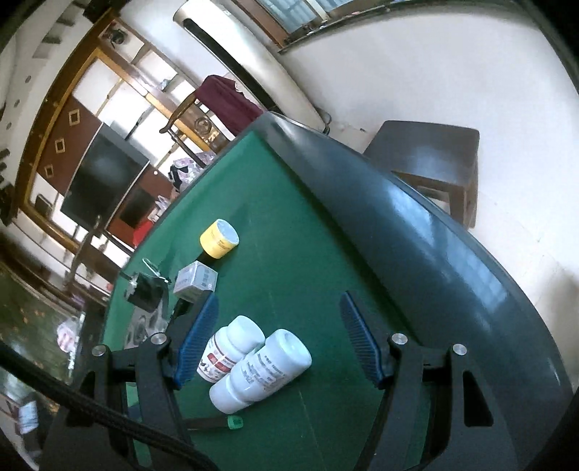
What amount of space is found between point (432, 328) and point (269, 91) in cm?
184.8

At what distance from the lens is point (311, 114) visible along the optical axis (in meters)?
1.695

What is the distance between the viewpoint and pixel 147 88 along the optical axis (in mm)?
1376

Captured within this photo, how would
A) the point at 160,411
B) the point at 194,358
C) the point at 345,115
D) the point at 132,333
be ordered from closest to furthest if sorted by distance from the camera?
1. the point at 160,411
2. the point at 194,358
3. the point at 132,333
4. the point at 345,115

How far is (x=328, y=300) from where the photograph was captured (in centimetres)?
16.1

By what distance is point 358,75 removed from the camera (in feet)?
3.049

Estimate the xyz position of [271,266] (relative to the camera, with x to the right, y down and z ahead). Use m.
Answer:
(-0.006, 0.027, 0.221)

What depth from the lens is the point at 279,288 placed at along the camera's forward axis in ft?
0.651

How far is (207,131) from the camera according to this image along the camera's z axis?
3.525ft

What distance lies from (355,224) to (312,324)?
0.088 metres

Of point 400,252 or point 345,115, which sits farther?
point 345,115

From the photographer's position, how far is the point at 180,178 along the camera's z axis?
67.79 inches

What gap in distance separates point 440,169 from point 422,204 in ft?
1.573

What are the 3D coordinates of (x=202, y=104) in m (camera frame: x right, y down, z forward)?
(-0.399, -0.707, 0.982)

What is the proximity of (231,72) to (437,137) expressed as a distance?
157.9 centimetres

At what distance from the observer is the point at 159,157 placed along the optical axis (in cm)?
186.3

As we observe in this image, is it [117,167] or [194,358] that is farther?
[117,167]

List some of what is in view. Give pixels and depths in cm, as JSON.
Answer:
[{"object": "dark stool", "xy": [427, 159], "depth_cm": 50.3}]
